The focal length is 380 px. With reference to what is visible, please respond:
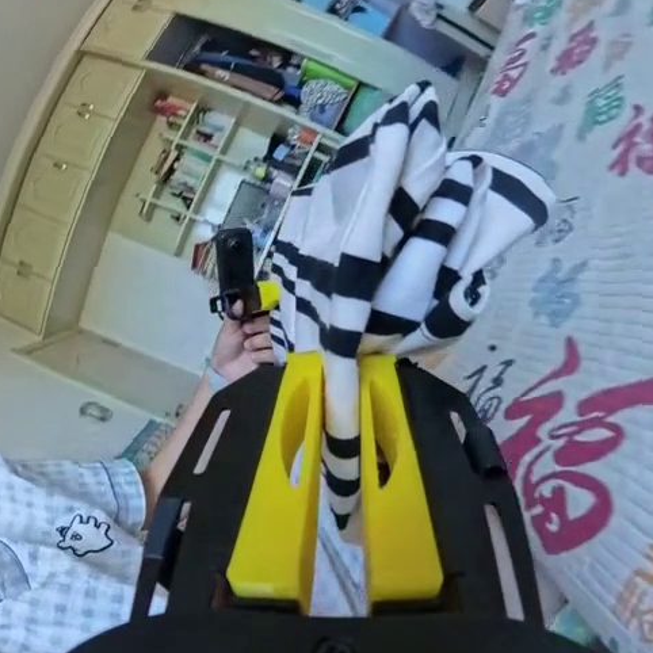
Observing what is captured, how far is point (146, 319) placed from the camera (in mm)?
2581

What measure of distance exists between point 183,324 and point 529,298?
100.88 inches

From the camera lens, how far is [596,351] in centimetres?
25.3

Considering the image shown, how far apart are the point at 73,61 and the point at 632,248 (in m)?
2.766

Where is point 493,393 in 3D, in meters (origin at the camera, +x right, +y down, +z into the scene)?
(0.169, 0.065, 0.357)

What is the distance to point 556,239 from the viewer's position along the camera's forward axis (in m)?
0.353

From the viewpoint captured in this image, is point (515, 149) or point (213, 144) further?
point (213, 144)

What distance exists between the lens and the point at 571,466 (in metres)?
0.233

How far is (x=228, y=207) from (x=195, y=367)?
1158mm

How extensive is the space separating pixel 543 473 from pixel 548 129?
1.496 ft

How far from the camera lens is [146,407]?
78.25 inches

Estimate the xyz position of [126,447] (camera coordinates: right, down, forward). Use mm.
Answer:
(-900, 524, 1511)

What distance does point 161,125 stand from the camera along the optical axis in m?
2.317

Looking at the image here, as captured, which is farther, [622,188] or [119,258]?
[119,258]

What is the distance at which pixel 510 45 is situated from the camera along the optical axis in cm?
70.7

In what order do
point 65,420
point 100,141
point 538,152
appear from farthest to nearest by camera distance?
point 100,141
point 65,420
point 538,152

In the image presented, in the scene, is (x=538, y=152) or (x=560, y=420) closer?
(x=560, y=420)

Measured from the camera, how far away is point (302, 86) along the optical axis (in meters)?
2.046

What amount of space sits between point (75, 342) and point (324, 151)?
2054 mm

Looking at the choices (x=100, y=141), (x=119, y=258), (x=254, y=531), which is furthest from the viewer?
(x=119, y=258)

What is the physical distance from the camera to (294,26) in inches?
73.65

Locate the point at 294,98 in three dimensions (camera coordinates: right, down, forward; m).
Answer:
(-0.193, -1.364, 2.063)

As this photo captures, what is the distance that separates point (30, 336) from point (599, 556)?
2797 mm
